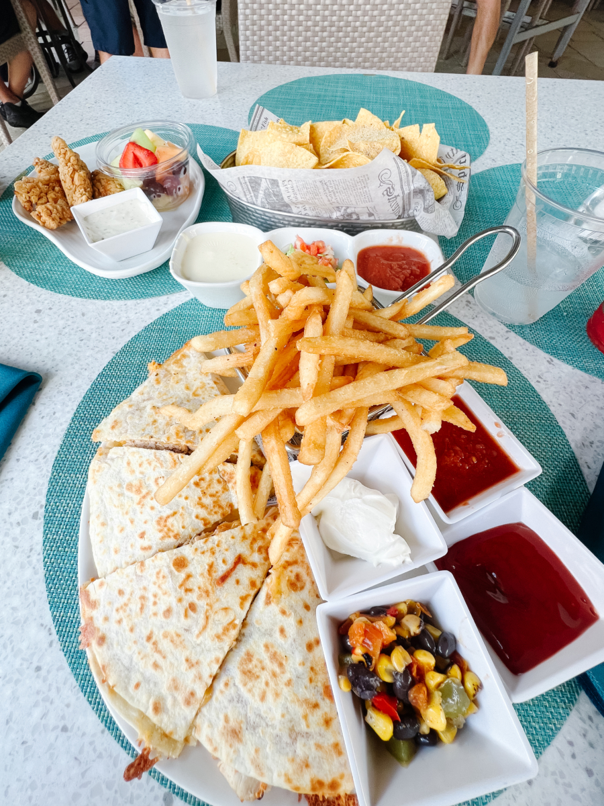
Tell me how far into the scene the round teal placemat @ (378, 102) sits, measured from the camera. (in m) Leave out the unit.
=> 0.685
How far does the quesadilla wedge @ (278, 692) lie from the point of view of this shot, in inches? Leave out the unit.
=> 11.4
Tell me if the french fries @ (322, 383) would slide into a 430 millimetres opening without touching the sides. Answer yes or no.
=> yes
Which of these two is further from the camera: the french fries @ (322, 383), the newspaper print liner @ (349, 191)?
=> newspaper print liner
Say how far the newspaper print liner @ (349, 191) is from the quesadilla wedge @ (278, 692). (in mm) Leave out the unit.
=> 381
